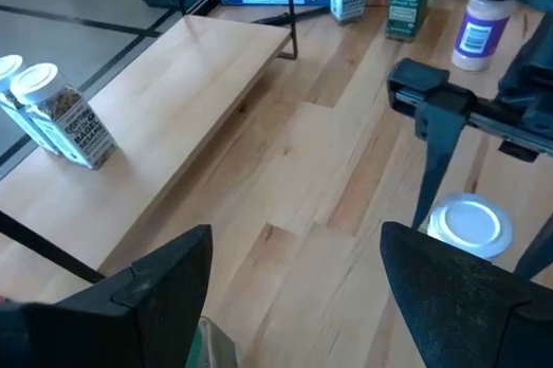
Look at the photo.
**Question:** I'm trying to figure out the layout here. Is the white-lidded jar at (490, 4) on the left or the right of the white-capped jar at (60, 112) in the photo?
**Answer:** Right.

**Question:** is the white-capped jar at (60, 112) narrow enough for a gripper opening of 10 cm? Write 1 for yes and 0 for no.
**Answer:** 1

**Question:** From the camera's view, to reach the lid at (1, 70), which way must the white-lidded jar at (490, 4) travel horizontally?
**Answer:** Left.

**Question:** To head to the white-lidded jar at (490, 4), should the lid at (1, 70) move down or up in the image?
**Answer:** Up.

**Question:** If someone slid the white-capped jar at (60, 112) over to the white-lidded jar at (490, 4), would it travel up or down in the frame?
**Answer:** Up.

